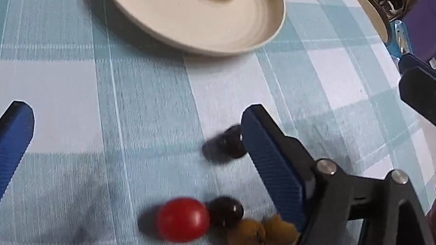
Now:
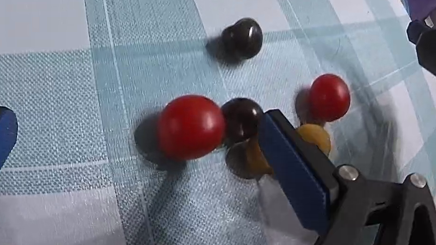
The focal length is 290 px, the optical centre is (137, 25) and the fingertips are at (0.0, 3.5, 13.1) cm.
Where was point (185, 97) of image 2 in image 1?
[178, 199]
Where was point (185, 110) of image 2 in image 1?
[178, 209]
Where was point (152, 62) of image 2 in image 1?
[155, 162]
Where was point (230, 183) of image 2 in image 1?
out of view
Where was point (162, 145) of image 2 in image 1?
[159, 233]
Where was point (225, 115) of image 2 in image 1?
[211, 212]
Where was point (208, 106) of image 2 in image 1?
[196, 206]
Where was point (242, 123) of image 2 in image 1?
[224, 217]
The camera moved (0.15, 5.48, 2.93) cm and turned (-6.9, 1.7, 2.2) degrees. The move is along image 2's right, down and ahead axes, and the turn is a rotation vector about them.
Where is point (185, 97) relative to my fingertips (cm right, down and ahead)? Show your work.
Same point in image 1: (178, 199)
Lens distortion: too large to triangulate
Depth by eye ≈ 14.5 cm
Right of the camera = (x − centre x) × depth / focal length = (185 − 137) × 14.5 / 290 = 2.4 cm
Down from the camera = (y − centre y) × depth / focal length = (97 − 25) × 14.5 / 290 = 3.6 cm
From the fingertips = (right, down, depth) − fingertips = (2.4, 3.6, 14.5) − (0.0, 3.5, 13.1) = (2.4, 0.1, 1.4) cm
Would closing now pinch that exact spot? maybe
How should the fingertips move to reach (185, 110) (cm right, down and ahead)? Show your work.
Same point in image 1: (178, 209)
Lens distortion: too large to triangulate
Depth by eye ≈ 13.7 cm
Right of the camera ≈ 2.4 cm
Down from the camera ≈ 4.2 cm
From the fingertips = (right, down, depth) − fingertips = (2.4, 4.2, 13.7) − (0.0, 3.5, 13.1) = (2.4, 0.7, 0.6) cm
Would closing now pinch that exact spot? maybe
